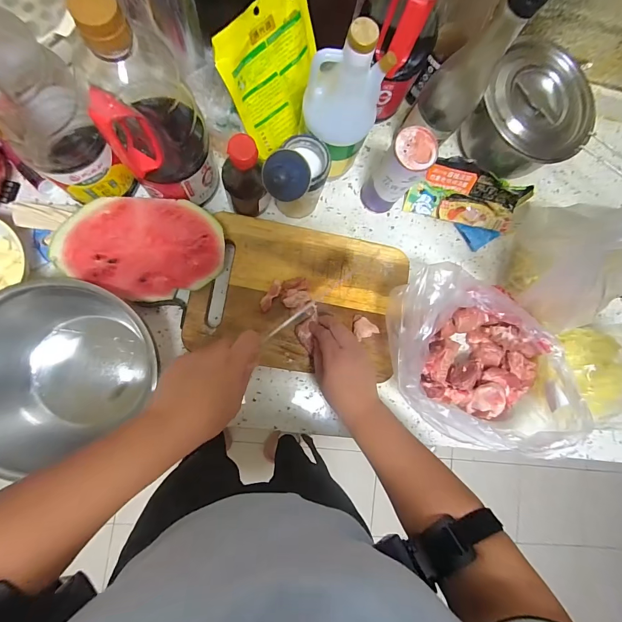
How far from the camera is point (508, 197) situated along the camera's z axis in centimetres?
53.8

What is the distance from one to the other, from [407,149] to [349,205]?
13.9cm

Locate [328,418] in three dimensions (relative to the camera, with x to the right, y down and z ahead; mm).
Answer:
(26, 156, 483)

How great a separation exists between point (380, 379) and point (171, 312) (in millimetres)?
312

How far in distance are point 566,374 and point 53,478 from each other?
1.907 ft

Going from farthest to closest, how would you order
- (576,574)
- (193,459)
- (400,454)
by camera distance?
(576,574) > (193,459) > (400,454)

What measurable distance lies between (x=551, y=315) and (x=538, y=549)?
1.84 metres

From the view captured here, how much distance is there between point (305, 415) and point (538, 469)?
5.756 feet

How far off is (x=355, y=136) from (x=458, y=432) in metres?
0.39

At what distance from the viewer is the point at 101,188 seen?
40.7 cm

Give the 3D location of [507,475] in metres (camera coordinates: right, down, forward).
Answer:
(0.988, 0.828, 1.680)

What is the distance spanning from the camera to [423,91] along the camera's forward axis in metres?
0.49

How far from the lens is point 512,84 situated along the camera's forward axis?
455 mm

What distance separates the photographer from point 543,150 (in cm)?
44.6

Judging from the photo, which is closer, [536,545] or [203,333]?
[203,333]

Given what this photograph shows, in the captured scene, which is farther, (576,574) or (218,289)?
(576,574)

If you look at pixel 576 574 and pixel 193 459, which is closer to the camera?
pixel 193 459

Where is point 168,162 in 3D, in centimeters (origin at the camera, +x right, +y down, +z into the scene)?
(-15.5, -16.2, 36.5)

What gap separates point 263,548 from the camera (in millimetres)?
246

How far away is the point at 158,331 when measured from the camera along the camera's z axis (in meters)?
0.46

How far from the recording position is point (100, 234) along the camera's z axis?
0.37 m

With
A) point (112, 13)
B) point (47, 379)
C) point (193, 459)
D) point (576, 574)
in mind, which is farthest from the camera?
point (576, 574)

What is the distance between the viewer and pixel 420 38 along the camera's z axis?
404 millimetres
